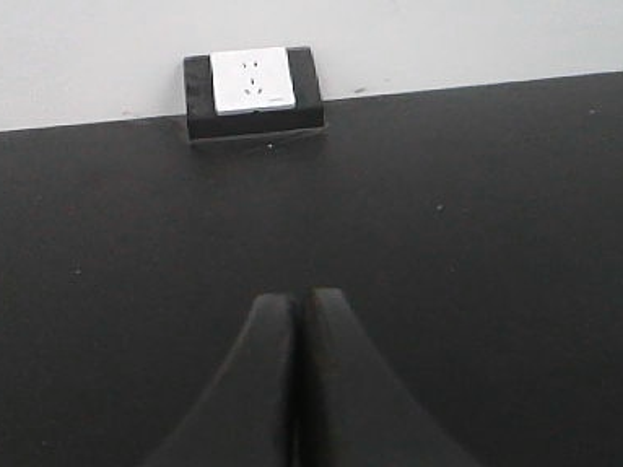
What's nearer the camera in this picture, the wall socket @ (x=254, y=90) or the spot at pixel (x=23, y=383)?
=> The spot at pixel (x=23, y=383) is closer to the camera.
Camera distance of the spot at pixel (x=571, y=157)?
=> Estimated at 0.738 metres.
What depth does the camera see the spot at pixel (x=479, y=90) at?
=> 0.918 metres, roughly.
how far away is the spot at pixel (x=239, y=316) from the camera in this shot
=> About 0.535 metres from the camera.
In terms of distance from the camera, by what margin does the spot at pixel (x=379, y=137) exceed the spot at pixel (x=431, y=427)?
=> It's 0.723 metres farther away.
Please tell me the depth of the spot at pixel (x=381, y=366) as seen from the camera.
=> Roughly 0.094 metres from the viewpoint.
